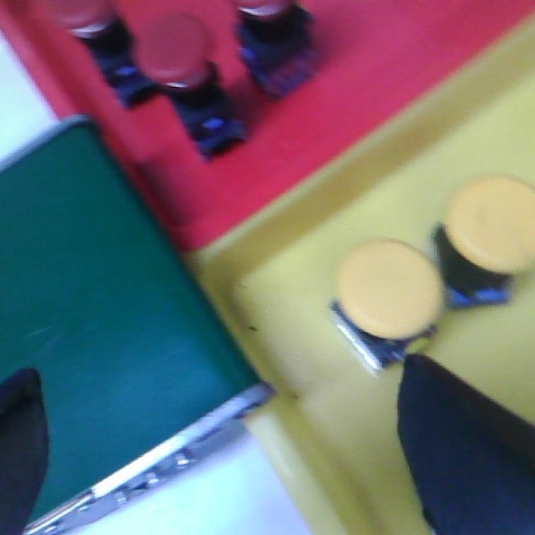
Would sliding the red button seen at (173, 45) a little rightward in the image bring it nearer to the yellow button seen at (389, 287)? Answer: yes
To crop away whatever lies beyond the yellow button seen at (389, 287), on the side opposite the red button seen at (173, 45), which edge of the image would you trim, left or right? Answer: right
A hand reaching in from which edge of the photo is less likely to knock the red tray seen at (387, 50), left or right? Answer: left
